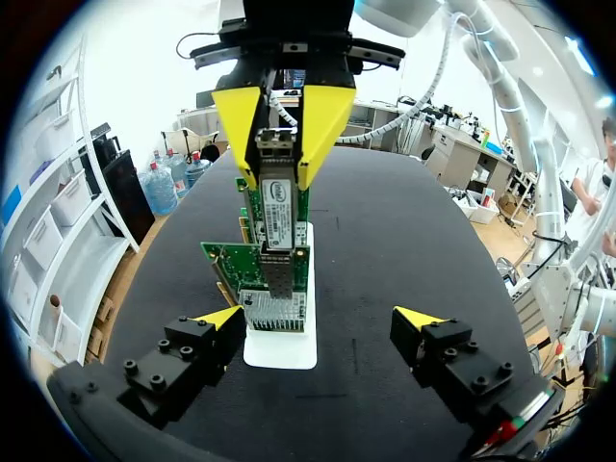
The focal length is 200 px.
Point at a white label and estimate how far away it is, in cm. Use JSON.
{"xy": [274, 190], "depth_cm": 8.4}
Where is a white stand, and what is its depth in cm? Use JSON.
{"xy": [276, 350], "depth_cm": 19.2}
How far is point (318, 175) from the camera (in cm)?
48.2
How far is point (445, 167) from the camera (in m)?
1.584
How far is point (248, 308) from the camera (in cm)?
14.6
